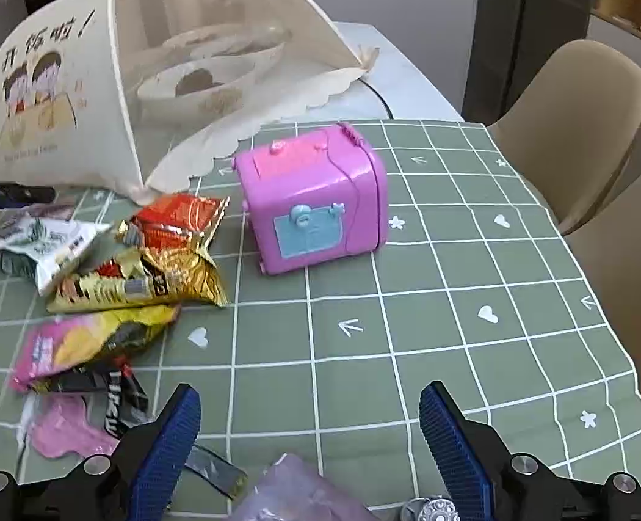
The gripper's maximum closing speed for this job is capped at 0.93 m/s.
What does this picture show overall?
It shows a robot gripper over a table with a green grid-patterned cloth, a purple toy case, several shiny snack packets and a paper bag with a clear window.
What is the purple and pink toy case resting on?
It is resting on the table covered with a green cloth.
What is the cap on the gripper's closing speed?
The closing speed is capped at 0.93 m/s.
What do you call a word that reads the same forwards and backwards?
A palindrome.
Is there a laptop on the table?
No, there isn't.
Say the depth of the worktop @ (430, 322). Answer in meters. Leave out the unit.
0.244
